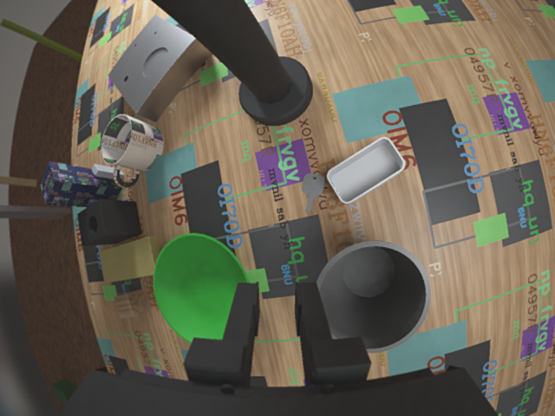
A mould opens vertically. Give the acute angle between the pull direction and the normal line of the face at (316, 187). 0 deg
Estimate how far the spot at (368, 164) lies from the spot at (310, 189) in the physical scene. 68 mm
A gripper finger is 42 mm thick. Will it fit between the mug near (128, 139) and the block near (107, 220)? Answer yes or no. No
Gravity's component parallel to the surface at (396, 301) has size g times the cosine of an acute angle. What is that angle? 7 deg
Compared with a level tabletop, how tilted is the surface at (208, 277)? 0 deg
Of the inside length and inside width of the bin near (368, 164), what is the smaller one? 35 mm
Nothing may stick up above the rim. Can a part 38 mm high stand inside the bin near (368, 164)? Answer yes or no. No
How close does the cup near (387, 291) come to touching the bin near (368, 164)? 40 mm
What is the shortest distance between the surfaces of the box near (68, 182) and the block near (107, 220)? 10 mm
